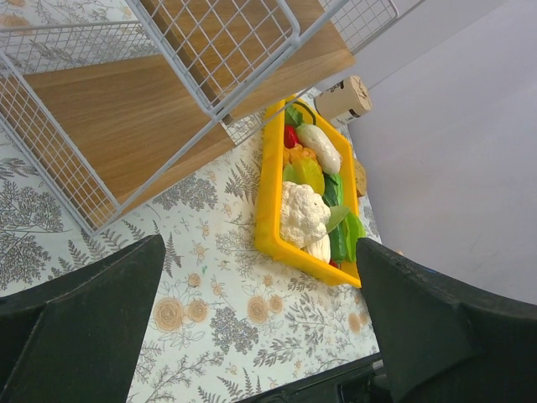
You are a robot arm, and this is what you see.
find the forward offset of the yellow bin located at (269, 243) from the fingertips along the approach axis
=> 19.2 cm
how far sideways is the yellow bin from the tool tip
=> 1.2 cm to the right
